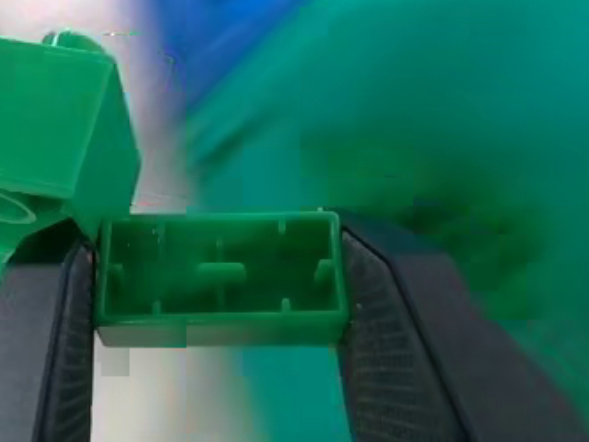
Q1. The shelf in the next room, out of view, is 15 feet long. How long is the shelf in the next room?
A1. The shelf in the next room is 15 feet long.

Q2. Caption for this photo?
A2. A gripper holds a hollow green block above a blurry background.

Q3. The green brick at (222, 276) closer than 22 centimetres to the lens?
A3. Yes.

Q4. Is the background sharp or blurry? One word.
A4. Blurry

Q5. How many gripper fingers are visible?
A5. Two gripper fingers are visible.

